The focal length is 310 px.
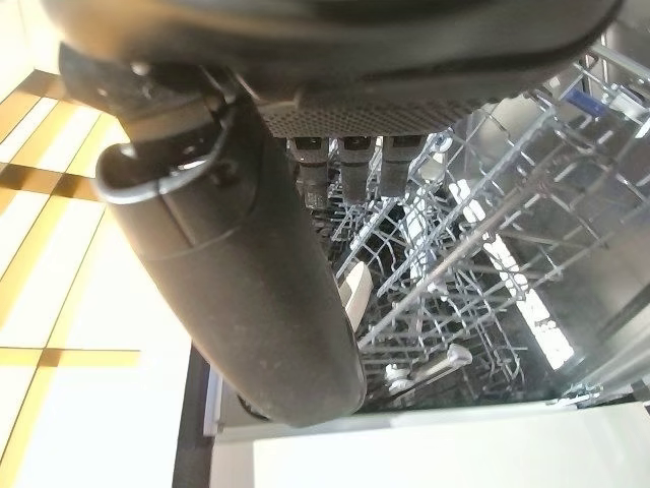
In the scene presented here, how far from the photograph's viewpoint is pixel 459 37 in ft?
0.147

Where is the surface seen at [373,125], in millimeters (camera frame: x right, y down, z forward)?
(11, -29, 69)

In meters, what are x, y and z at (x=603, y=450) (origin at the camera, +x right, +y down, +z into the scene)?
(0.379, 0.266, 0.407)

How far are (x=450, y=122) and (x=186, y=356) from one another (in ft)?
0.900

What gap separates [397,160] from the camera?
0.400ft

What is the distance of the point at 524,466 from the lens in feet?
1.128

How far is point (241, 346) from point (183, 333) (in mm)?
242

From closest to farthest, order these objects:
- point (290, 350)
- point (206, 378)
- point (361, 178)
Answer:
point (290, 350), point (361, 178), point (206, 378)

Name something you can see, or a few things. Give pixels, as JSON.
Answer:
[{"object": "dishwasher rack", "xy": [488, 254]}]

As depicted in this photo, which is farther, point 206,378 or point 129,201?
point 206,378

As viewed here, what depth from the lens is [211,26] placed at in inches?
1.61

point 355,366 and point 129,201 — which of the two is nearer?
point 129,201

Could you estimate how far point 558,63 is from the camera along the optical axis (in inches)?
2.02

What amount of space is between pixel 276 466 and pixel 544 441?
341mm

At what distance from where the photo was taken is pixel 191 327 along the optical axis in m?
0.067

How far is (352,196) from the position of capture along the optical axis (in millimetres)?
156

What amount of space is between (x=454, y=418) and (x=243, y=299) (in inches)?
15.04

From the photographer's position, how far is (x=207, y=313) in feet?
0.203
